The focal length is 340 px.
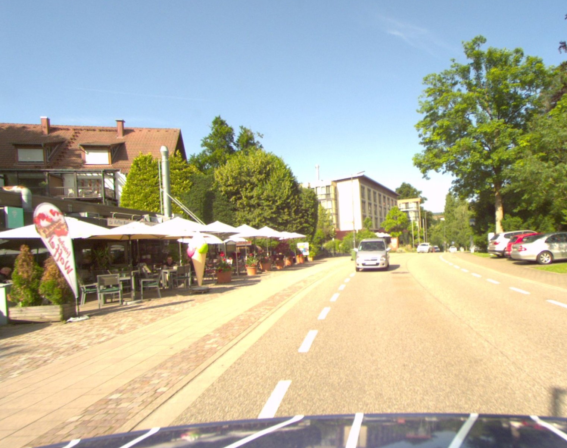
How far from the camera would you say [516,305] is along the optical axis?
703 centimetres

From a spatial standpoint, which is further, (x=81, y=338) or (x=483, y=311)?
(x=81, y=338)

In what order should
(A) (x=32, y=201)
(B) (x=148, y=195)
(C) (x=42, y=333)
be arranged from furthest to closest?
1. (B) (x=148, y=195)
2. (A) (x=32, y=201)
3. (C) (x=42, y=333)

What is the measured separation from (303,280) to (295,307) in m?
6.07

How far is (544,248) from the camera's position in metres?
13.1

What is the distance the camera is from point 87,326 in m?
8.65

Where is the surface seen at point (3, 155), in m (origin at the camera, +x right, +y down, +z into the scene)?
(-25.44, -6.23, 39.52)

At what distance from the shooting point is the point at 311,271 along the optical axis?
63.8 feet

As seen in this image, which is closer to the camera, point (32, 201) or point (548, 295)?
point (548, 295)

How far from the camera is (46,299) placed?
862 cm

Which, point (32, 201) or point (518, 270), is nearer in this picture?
point (518, 270)

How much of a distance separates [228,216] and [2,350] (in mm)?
24192

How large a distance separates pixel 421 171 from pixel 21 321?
28716 millimetres

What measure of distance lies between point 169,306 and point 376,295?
19.8 ft

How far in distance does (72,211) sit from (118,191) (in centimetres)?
1836

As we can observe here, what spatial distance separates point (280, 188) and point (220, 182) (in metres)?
5.19

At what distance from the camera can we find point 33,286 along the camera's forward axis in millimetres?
9111

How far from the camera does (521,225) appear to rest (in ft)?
79.4

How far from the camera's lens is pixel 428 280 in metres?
12.3

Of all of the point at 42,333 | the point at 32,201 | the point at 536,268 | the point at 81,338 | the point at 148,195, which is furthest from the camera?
the point at 148,195

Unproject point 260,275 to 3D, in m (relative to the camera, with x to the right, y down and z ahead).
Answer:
(-1.01, 2.78, 18.83)

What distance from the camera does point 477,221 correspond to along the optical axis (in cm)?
3075

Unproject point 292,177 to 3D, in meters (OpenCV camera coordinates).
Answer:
(1.24, -4.45, 33.42)
